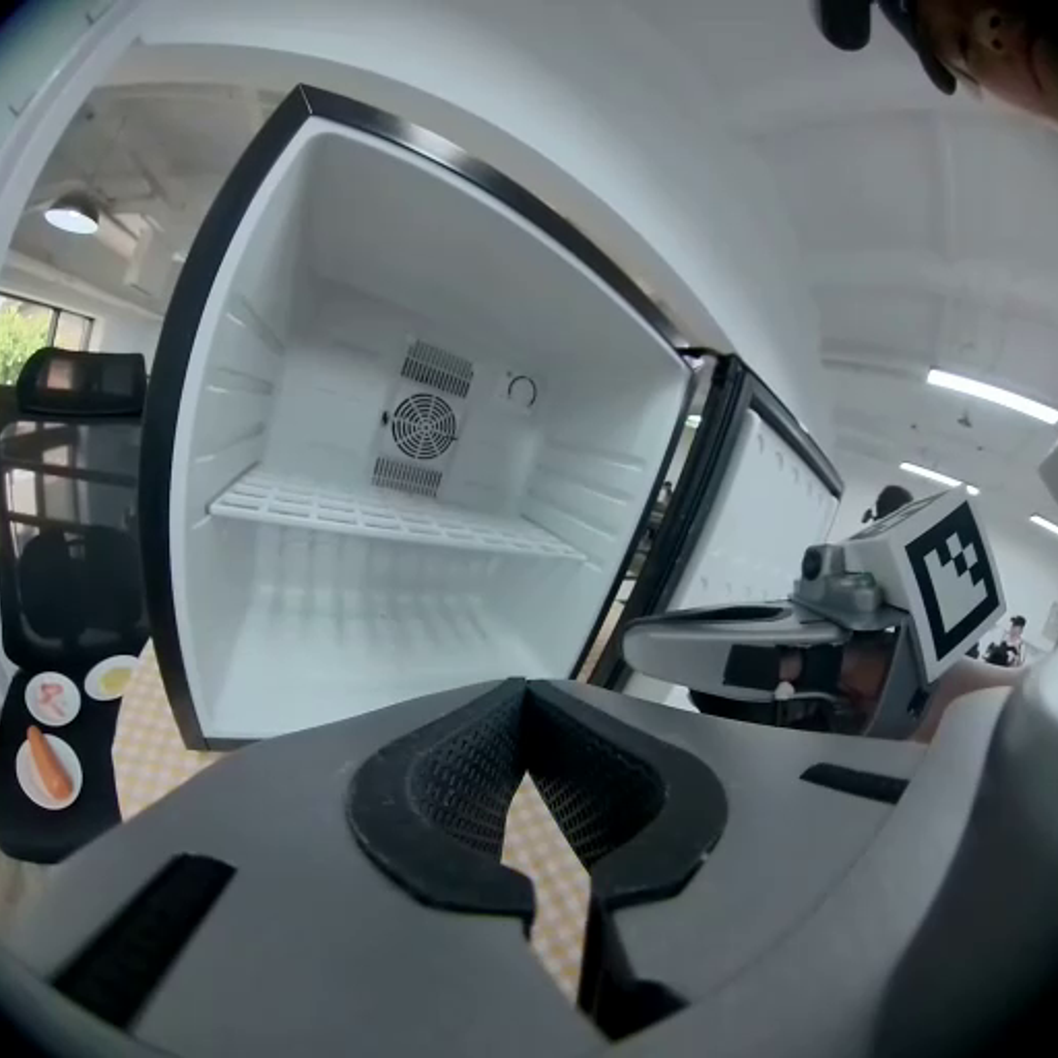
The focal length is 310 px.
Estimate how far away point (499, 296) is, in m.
0.247
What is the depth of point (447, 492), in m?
0.422
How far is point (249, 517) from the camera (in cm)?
16.8
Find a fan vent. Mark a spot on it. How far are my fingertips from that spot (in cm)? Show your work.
Where the fingertips would meet: at (539, 670), depth ≈ 11.0 cm
Fan vent: at (420, 420), depth ≈ 36.1 cm
Forward = object depth - fingertip depth = 36.1 - 11.0 = 25.1 cm
Right of the fingertips ≈ -12.7 cm
Down from the fingertips ≈ -18.4 cm
Total distance = sqrt(forward^2 + right^2 + down^2) = sqrt(25.1^2 + (-12.7)^2 + (-18.4)^2) = 33.6 cm
